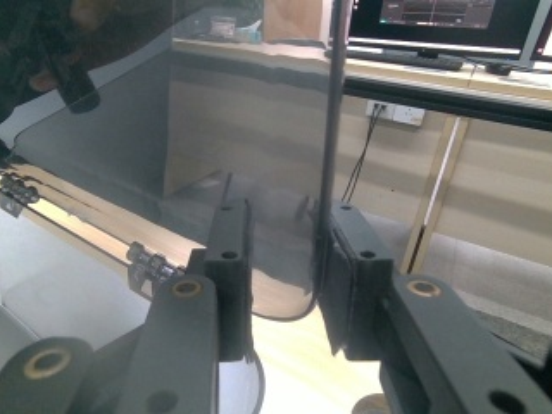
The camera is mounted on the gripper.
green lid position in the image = Not found
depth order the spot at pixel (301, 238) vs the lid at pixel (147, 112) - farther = lid at pixel (147, 112)
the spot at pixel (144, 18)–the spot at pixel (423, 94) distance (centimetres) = 80.4
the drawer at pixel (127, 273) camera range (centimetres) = Can't see any drawer
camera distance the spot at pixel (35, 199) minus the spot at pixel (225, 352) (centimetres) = 10.3
